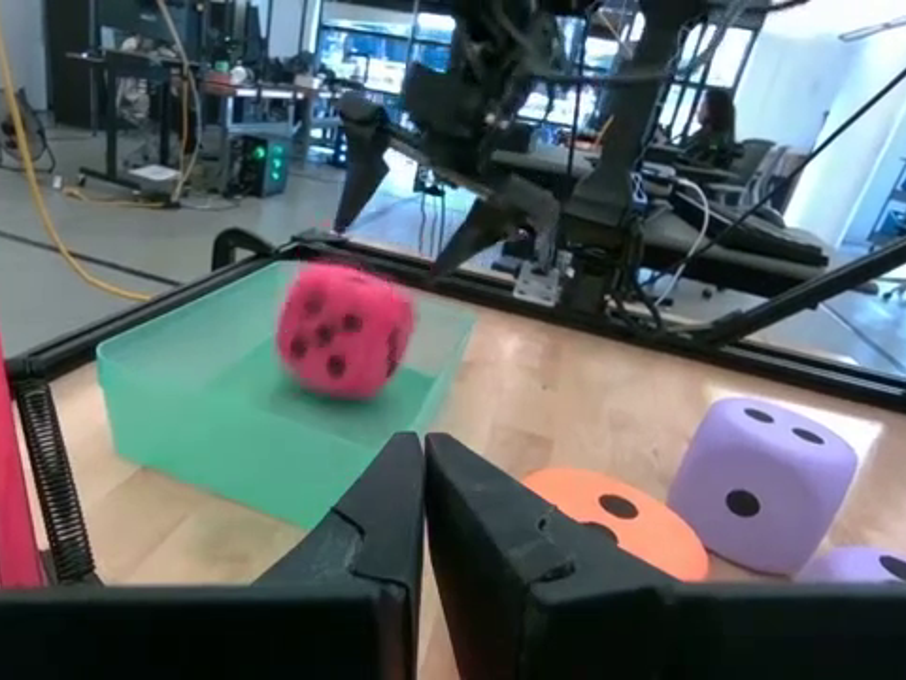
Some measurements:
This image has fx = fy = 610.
1. Before grasping the red die at (346, 331), should you move the gripper right?
No
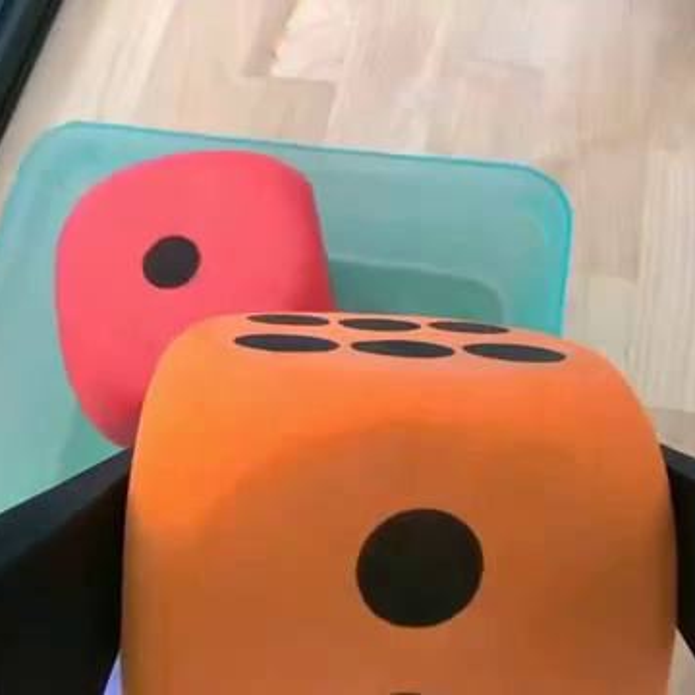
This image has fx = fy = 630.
2. Before grasping the teal tray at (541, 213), should you move the gripper right?
Yes
